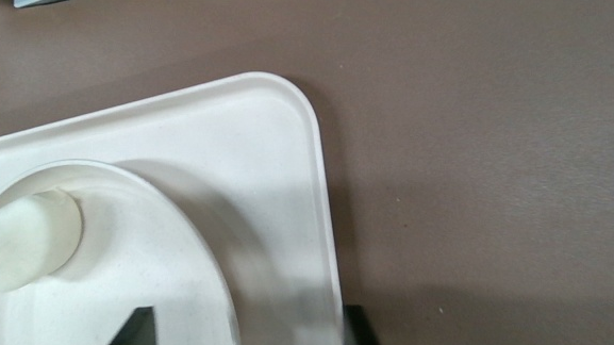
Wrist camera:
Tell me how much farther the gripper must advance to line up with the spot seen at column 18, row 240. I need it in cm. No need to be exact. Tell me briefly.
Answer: 5 cm forward.
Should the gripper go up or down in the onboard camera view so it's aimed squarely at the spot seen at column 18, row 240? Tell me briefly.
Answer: Looks like up.
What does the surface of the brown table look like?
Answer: It is mostly plain brown with a few small specks on it.
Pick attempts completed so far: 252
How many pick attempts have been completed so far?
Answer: So far, 252 pick attempts have been completed.
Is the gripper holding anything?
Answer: No, the dark gripper tips at the bottom edge appear to have nothing between them but the view of the tray and plate below.
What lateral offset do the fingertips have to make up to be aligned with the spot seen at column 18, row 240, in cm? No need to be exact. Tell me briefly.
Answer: Should be 12 cm to the left.
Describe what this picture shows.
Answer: A white tray with rounded corners sits on a brown surface, holding a round white dish with a pale cylindrical object in it, while dark gripper tips show at the bottom edge.
